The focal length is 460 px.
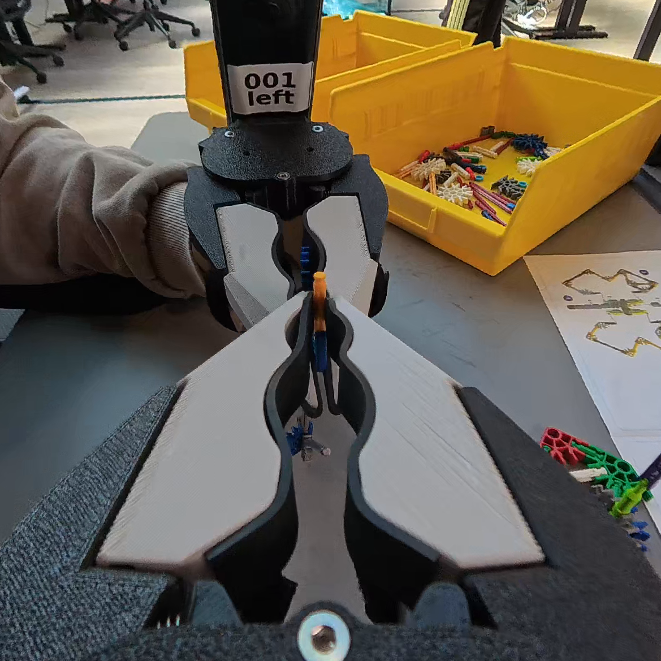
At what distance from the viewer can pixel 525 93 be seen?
56.1 cm

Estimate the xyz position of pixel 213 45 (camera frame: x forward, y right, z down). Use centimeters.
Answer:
(56.4, -14.2, -34.0)

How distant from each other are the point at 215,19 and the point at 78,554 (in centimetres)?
19.9

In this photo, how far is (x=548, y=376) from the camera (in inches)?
12.15

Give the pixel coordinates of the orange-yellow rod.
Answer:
(319, 317)

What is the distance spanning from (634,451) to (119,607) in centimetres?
29.6

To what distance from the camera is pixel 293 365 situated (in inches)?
4.07

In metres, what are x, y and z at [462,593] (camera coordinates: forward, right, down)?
(0.060, 0.018, 0.035)

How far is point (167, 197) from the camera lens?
305mm

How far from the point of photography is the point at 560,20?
12.057ft

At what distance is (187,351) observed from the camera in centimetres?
33.0

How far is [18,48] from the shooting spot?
3197 millimetres

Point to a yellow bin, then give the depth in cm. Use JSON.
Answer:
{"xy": [592, 170], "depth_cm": 38.6}

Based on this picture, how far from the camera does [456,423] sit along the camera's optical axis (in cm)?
8.7
